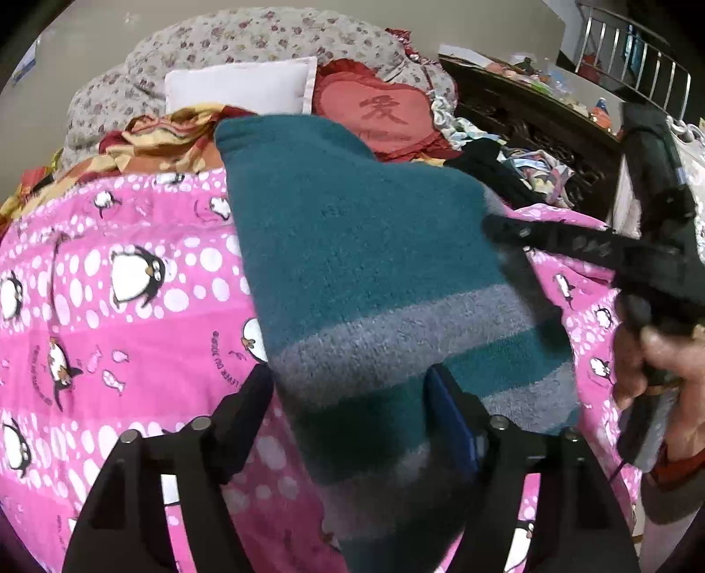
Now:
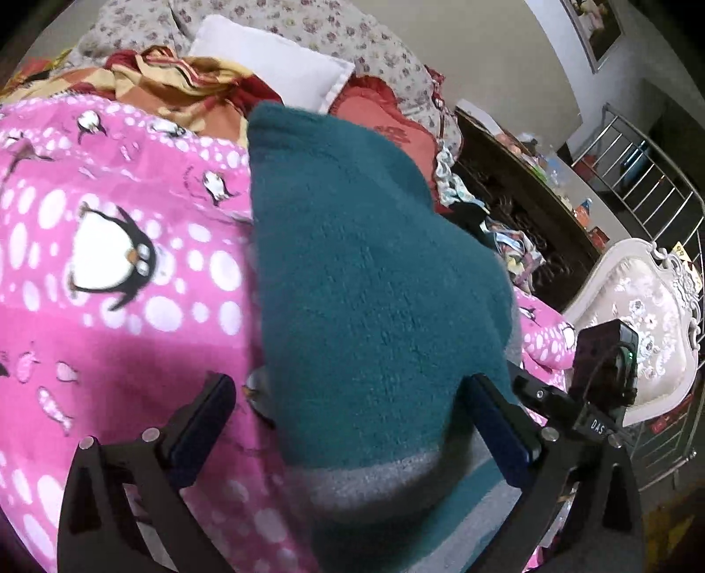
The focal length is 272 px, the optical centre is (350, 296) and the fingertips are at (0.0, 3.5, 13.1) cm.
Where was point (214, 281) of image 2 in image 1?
[204, 268]
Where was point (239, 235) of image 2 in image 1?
[223, 233]
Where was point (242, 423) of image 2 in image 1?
[244, 370]
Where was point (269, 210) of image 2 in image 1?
[235, 203]
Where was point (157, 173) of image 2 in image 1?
[171, 216]
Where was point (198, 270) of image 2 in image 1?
[193, 265]
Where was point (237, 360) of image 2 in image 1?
[232, 317]
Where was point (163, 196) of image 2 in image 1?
[169, 228]
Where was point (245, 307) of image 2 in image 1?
[230, 279]
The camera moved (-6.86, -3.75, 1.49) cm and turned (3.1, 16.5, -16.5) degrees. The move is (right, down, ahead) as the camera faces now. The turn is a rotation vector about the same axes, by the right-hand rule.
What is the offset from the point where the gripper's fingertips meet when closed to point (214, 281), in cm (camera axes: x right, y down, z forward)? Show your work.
Match in image 1: (204, 268)
Lens distortion: too large to triangulate
Depth by eye ≈ 12.1 cm
Right of the camera ≈ -6.6 cm
Down from the camera ≈ -0.7 cm
From the fingertips = (right, down, depth) − fingertips = (-6.6, -0.7, 12.1) − (0.0, 3.5, 13.1) = (-6.6, -4.2, -1.0) cm
Between the fingers? no
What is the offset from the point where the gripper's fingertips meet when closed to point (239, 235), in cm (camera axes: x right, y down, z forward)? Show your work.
Match in image 1: (223, 233)
Lens distortion: too large to triangulate
Depth by eye ≈ 14.4 cm
Right of the camera ≈ -6.3 cm
Down from the camera ≈ -3.5 cm
From the fingertips = (right, down, depth) − fingertips = (-6.3, -3.5, 14.4) − (0.0, 3.5, 13.1) = (-6.3, -7.0, 1.3) cm
Between the fingers? no
